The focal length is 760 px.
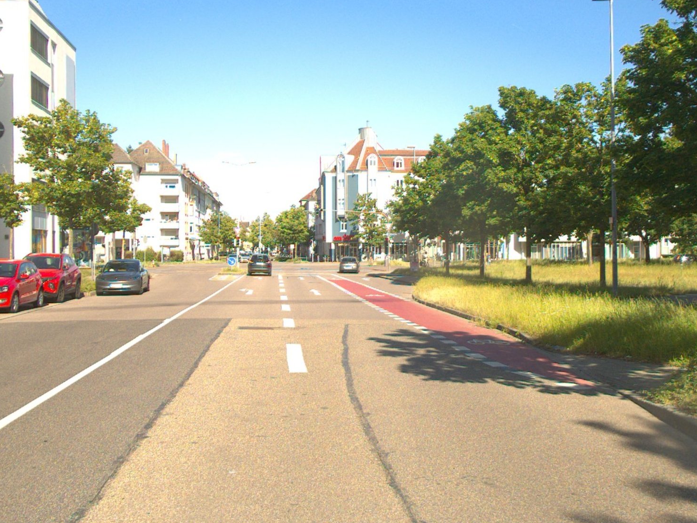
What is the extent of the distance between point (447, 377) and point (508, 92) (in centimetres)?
2789

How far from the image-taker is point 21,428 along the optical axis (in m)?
6.89

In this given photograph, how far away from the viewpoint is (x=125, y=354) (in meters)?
12.2

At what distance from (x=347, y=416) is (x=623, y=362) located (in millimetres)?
5696

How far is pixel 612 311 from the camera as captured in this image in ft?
43.8

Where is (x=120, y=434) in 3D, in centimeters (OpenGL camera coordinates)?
(-197, -143, -667)

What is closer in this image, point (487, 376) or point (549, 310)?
point (487, 376)

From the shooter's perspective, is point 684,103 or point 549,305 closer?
point 549,305

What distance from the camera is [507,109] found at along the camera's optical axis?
36.9 m

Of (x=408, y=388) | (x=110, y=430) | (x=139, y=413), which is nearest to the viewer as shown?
(x=110, y=430)

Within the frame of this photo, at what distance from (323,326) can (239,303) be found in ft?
27.5

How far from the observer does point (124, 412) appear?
7.59 metres

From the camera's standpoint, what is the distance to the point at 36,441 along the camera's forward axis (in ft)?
21.3

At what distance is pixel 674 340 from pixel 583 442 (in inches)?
208

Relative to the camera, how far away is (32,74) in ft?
181

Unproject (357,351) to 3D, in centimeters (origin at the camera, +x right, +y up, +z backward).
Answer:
(15, -141, -1265)

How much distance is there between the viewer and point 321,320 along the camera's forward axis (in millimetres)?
18431

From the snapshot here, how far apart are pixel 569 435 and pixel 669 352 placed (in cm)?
539

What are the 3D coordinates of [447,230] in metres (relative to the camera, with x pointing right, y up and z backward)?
(6.92, 2.08, -53.26)

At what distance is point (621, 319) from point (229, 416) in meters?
7.81

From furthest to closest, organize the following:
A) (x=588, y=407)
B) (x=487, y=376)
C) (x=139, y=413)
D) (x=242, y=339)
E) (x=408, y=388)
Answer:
(x=242, y=339), (x=487, y=376), (x=408, y=388), (x=588, y=407), (x=139, y=413)

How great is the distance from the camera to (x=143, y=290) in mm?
32685

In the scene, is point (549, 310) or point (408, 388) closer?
point (408, 388)
